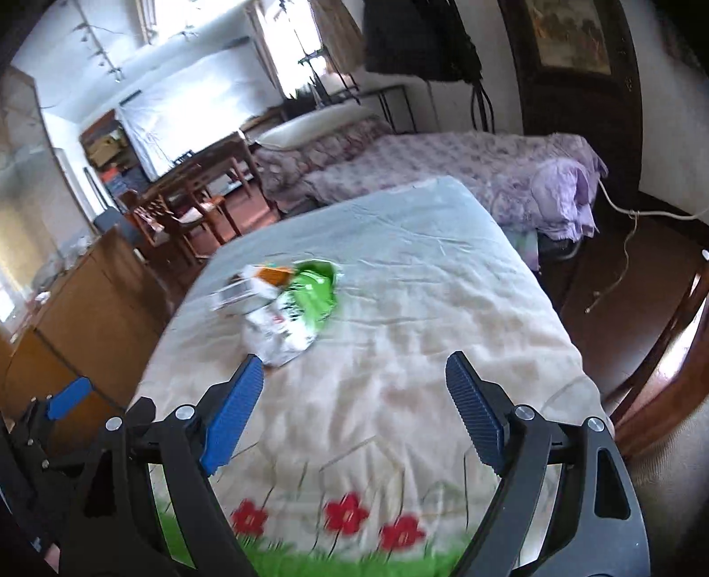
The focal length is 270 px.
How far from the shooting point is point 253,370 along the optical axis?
0.104 metres

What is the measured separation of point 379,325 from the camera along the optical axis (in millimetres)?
234

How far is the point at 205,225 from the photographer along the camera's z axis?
8.436 feet

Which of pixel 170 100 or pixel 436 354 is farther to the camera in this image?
pixel 170 100

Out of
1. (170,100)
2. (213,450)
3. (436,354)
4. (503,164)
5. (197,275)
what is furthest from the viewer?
(170,100)

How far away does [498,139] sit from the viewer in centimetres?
90.3

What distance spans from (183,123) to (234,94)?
2.467ft

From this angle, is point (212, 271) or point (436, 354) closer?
point (436, 354)

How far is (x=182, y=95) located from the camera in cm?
228.8

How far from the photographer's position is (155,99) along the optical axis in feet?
6.904

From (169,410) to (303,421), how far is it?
17.9cm

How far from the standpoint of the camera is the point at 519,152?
2.576ft

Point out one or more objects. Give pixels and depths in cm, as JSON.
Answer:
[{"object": "bedspread", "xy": [399, 400], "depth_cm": 17.5}]

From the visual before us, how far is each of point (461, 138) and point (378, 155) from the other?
1.514ft

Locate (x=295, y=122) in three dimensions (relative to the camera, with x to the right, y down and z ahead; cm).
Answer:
(-35.7, -100.3, 142.3)

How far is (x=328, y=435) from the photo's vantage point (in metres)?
0.172

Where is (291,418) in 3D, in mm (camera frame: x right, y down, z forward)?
(-49, 100, 192)

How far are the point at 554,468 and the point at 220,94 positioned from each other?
399.7cm
